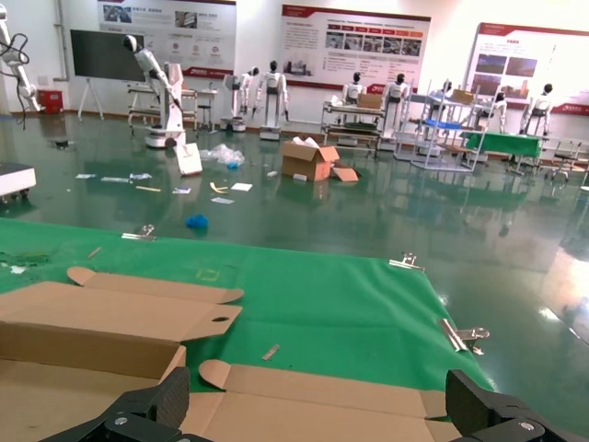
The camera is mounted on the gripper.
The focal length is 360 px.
- I'd like the distance from the camera to the spot at pixel (510,129). I need it in meters.
- about 6.10 m
- Estimate the distance from the camera to the spot at pixel (283,228). I need it in meters.
- about 2.99 m
- Tell me the distance from the viewpoint to the spot at pixel (373,146). I need it in meters.
- about 6.44 m
- Find the depth of the spot at pixel (479,34). I need it in meters.
- about 5.84 m
- Distance, the spot at pixel (479,34) to the spot at pixel (404,391)? I need it in meters.
- about 6.94 m
- I'd like the distance from the camera to the spot at pixel (404,391). I need it in meters.
- about 0.44 m
- Give the depth of the spot at pixel (162,40) relative to the camera. I need it in meters.
- about 6.16 m
- how far is the spot at pixel (373,146) from the spot at pixel (283,228) in real life
I need it in meters.
- about 4.00 m
